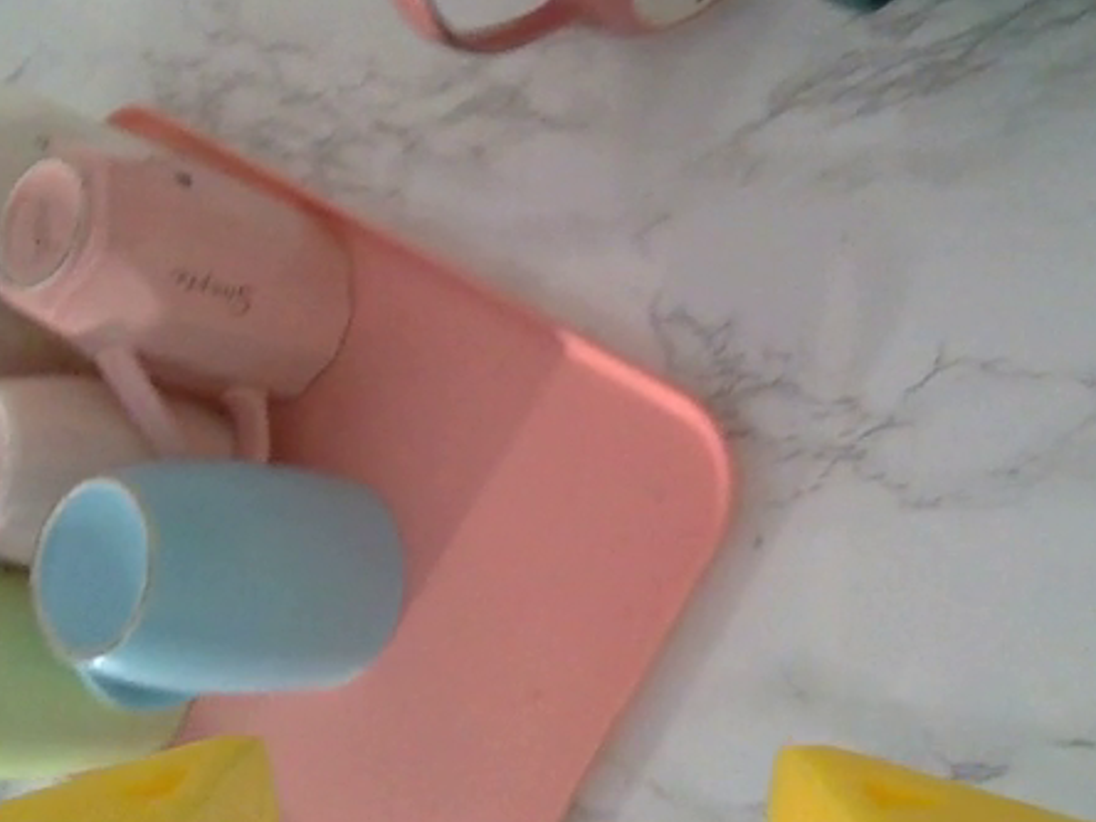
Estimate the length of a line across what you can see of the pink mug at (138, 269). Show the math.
Physical size ≈ 12.5 cm
Edges: (16, 188), (310, 384)
Apparent size = √((310 − 16)² + (384 − 188)²) = 353 px
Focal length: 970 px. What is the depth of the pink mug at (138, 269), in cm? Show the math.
Distance = focal length × physical size / apparent size = 970 × 12.5 / 353 = 34.3 cm
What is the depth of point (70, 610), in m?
0.293
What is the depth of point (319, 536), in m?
0.328
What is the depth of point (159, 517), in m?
0.283
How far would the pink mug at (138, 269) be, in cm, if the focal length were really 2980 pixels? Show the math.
Distance = focal length × physical size / apparent size = 2980 × 12.5 / 353 = 105.5 cm
